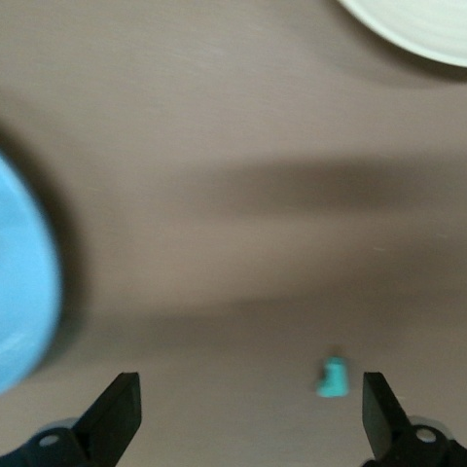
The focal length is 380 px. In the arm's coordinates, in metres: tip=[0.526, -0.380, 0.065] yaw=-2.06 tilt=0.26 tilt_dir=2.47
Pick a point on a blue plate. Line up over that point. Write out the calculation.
Blue plate: pixel (11, 302)
Where the gripper would land: (264, 299)
Offset right in the image ~ -0.155 m
Offset up in the image ~ 0.004 m
Image right, in the arm's axes = (cos(yaw), sin(yaw)) = (cos(-2.06), sin(-2.06)) = (-0.470, -0.883)
Image up, in the arm's axes = (-sin(yaw), cos(yaw)) = (0.883, -0.470)
Move = offset right * image right + offset up * image up = -0.155 * (-0.470, -0.883) + 0.004 * (0.883, -0.470) = (0.076, 0.135) m
Goal = tip + move = (0.526, -0.380) + (0.076, 0.135) = (0.602, -0.245) m
Distance to move = sqrt(0.076**2 + 0.135**2) = 0.155 m
Lined up before moving (within 0.02 m)? 0.155 >= 0.02, so no
